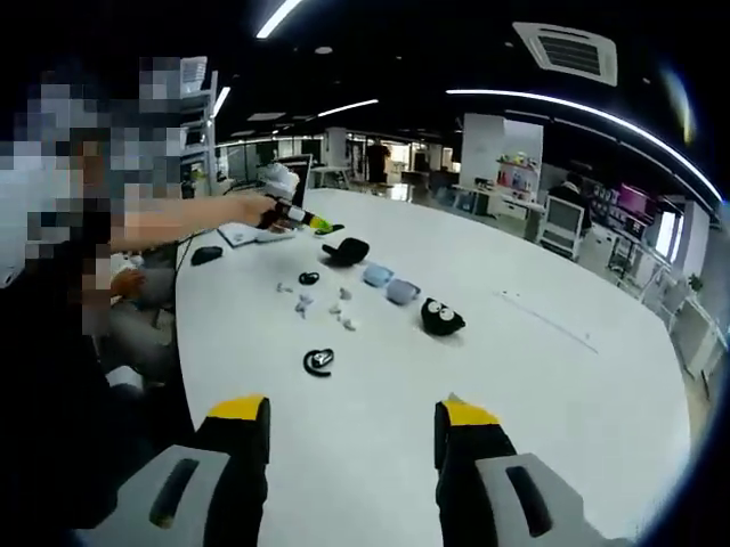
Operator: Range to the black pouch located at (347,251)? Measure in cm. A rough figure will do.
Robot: Approximately 55 centimeters.
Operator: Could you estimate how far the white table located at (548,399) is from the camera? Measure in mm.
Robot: I'd say 226 millimeters.
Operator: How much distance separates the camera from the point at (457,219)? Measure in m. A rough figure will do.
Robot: The depth is 1.01 meters.
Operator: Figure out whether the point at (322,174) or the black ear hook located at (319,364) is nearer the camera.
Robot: Going with the black ear hook located at (319,364).
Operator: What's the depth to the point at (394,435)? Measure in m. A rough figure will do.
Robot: Estimated at 0.21 meters.
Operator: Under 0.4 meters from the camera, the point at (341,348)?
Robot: Yes.
